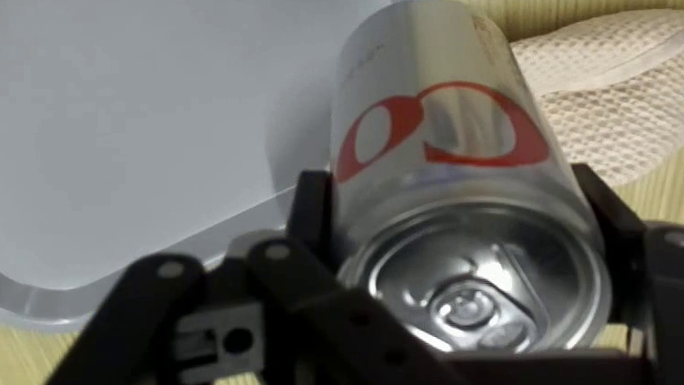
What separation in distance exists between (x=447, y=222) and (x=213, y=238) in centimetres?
25.0

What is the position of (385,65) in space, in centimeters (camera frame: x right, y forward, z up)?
(1.1, 17.1, 3.3)

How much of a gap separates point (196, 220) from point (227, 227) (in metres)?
0.02

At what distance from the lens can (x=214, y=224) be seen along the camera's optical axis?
36.4cm

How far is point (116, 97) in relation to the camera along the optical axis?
31.2 centimetres

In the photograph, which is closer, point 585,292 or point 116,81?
point 585,292

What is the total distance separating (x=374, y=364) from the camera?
0.09 metres

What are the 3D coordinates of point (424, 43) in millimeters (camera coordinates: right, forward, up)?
(22, 173, 40)

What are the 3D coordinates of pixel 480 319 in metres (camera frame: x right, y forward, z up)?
(0.028, 0.139, -0.025)

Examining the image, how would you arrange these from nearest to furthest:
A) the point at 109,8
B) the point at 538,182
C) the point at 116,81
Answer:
the point at 538,182 < the point at 109,8 < the point at 116,81

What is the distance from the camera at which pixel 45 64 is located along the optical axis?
298 millimetres

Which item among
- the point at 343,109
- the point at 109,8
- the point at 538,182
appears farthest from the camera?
the point at 109,8

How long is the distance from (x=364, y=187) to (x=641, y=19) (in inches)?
7.84

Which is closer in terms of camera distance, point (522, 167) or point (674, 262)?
point (674, 262)

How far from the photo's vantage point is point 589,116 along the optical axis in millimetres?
304

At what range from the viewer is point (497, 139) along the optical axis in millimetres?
140

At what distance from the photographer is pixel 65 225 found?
0.36 metres

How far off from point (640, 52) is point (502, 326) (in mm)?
187

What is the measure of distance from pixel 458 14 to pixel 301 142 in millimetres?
157

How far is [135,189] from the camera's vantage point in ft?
1.14

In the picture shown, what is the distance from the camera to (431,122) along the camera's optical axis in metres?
0.14

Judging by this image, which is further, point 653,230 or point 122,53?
point 122,53

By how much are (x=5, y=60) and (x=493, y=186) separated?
255 mm
